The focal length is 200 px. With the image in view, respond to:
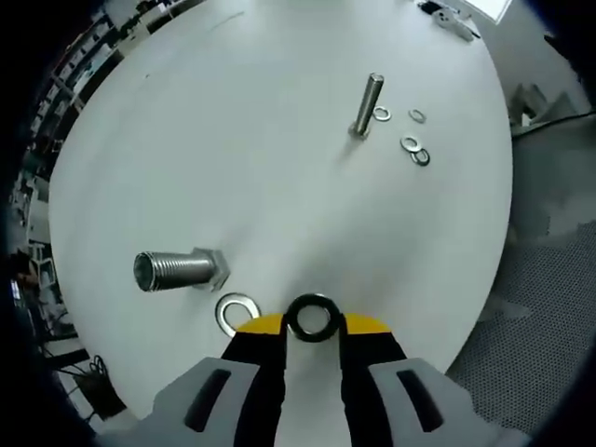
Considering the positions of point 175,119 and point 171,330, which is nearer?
point 171,330

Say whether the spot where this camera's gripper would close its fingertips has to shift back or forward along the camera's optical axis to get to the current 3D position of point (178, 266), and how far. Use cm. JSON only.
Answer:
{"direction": "back", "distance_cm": 4.1}

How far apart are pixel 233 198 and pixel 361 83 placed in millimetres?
166

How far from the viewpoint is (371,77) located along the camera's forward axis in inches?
3.42

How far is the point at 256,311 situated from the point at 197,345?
2.61 inches

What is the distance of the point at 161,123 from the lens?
0.155m

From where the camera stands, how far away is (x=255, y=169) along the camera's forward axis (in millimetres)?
141

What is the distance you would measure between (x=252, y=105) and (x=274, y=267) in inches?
5.68

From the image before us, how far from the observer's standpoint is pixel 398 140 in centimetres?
14.4

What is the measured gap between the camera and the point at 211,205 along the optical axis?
0.137 m

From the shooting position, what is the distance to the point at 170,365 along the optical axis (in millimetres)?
115

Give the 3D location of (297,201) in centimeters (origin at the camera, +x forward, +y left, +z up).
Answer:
(13.6, 0.9, 1.8)

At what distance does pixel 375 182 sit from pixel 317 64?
0.152 meters

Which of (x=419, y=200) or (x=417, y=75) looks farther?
(x=417, y=75)

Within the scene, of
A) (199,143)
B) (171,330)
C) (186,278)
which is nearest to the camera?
(186,278)

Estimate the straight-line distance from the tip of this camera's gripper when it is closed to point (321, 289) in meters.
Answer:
0.014

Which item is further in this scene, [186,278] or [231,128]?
[231,128]

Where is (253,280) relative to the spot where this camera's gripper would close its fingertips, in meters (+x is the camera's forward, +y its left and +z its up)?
(0.004, 0.036, 0.014)

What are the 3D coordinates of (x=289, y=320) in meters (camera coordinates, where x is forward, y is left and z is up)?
(0.120, 0.014, -0.062)

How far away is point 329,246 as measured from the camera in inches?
5.16

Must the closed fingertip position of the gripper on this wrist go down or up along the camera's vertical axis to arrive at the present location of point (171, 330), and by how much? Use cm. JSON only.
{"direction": "down", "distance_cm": 3.8}

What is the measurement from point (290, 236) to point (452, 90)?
0.889ft

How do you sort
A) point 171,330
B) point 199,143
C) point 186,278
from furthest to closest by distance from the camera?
point 199,143 > point 171,330 > point 186,278

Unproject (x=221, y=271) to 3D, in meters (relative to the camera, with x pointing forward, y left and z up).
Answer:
(0.120, 0.060, -0.030)

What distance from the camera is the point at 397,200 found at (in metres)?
0.135

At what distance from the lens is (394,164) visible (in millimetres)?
140

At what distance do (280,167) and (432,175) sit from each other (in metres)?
0.124
